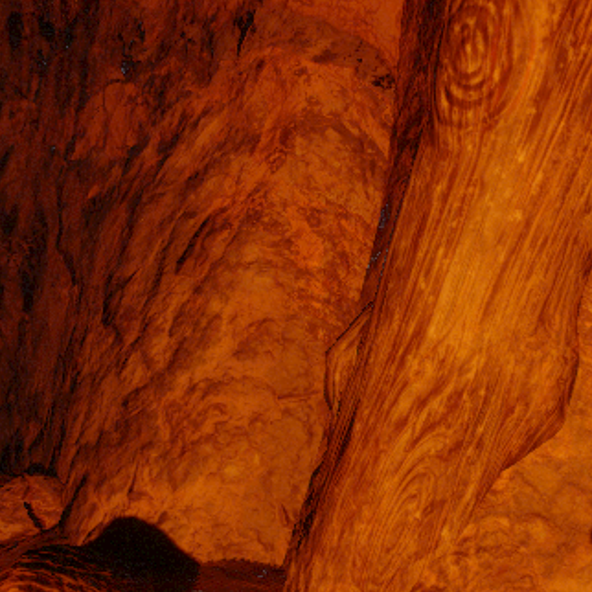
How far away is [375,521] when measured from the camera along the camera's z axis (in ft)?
3.04

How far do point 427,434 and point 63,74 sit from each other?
1.99 m

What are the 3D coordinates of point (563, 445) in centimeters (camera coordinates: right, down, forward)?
(48, 26, 96)

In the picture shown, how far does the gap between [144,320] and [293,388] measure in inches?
18.4

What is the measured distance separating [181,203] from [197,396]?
1.96 ft

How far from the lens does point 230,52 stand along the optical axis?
71.6 inches

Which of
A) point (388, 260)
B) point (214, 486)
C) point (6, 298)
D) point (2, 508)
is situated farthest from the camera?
point (6, 298)

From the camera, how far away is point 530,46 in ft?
2.72

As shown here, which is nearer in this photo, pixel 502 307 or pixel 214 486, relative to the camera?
pixel 502 307

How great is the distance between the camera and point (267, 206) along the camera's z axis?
153 centimetres

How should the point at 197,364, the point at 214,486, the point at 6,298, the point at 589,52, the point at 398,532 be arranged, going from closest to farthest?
the point at 589,52
the point at 398,532
the point at 214,486
the point at 197,364
the point at 6,298

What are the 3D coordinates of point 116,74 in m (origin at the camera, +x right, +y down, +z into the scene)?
(-0.53, -0.66, 2.16)

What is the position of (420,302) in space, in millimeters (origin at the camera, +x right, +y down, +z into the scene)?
(196, 12, 916)

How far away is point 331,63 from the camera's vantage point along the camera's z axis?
161 centimetres

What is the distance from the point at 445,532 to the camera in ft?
3.06

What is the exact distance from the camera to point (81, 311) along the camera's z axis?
1958 millimetres

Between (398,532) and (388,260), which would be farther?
(388,260)

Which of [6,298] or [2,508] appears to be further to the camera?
[6,298]

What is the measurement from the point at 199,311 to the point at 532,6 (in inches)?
38.2

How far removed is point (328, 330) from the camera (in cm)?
142

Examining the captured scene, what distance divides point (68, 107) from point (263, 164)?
3.43 feet

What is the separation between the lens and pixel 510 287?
90 centimetres

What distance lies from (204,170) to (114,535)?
3.19 ft
